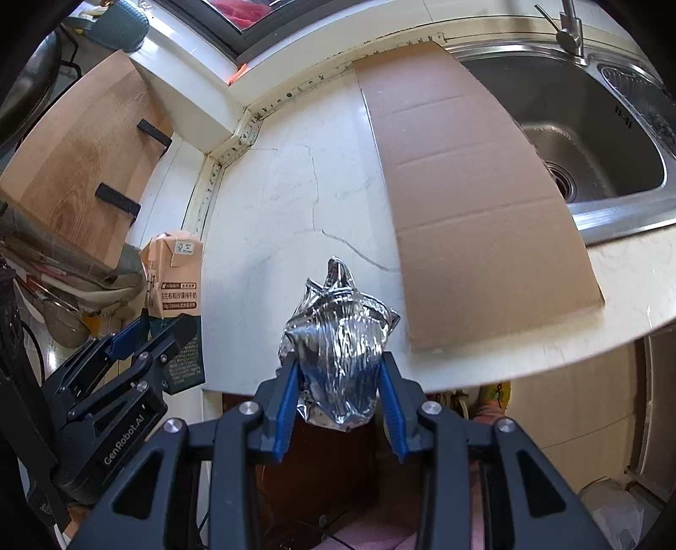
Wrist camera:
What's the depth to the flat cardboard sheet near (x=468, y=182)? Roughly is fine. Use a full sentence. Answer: From where the picture was taken, the flat cardboard sheet near (x=468, y=182) is about 0.20 metres away.
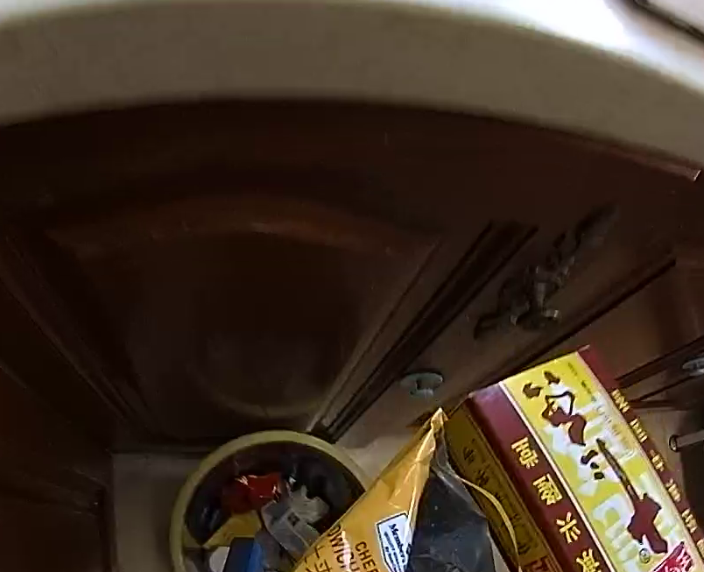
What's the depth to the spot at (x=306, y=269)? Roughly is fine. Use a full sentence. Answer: From where the picture was taken, the spot at (x=306, y=269) is about 0.29 metres away.
